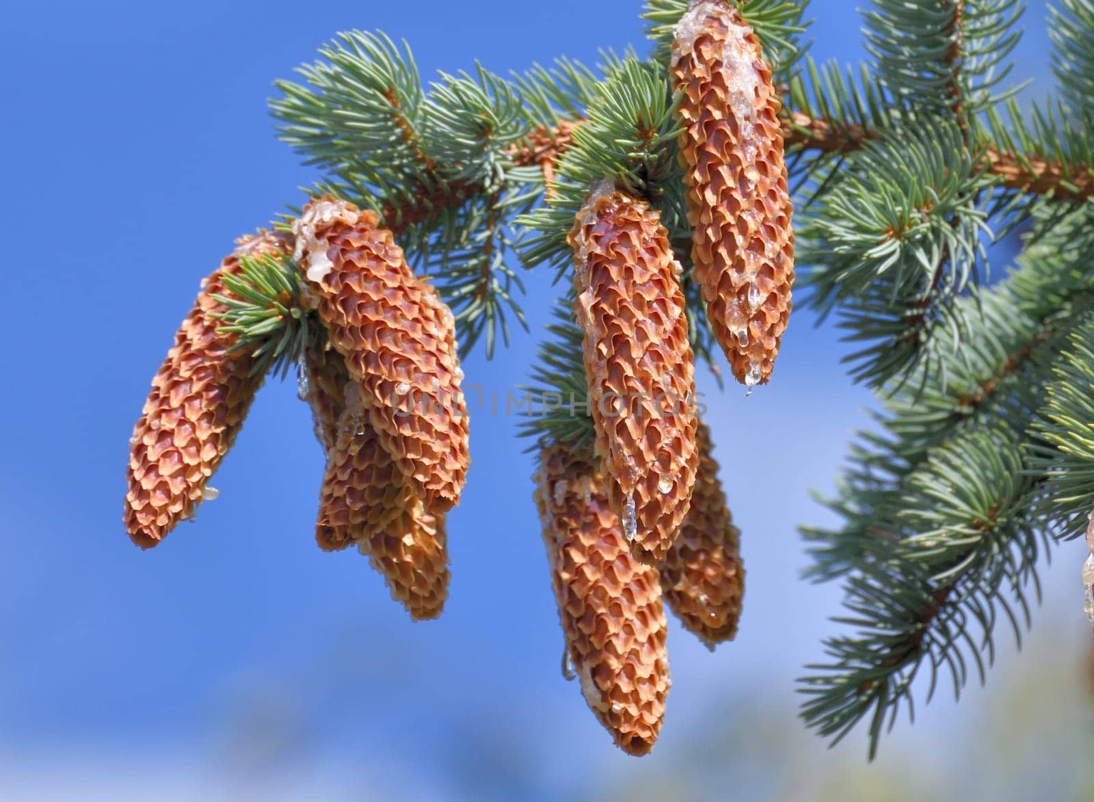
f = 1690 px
(1) Edge to edge, how wide is the hanging pine cone at 638,366?
Solution: The real width of the hanging pine cone at 638,366 is roughly 0.029 m.
(2) How long is the hanging pine cone at 638,366 physically?
Solution: Lengthwise, the hanging pine cone at 638,366 comes in at around 0.102 m.
(3) Can you tell how far the hanging pine cone at 638,366 is from the camera?
Solution: The hanging pine cone at 638,366 appears at a camera distance of 0.454 m.
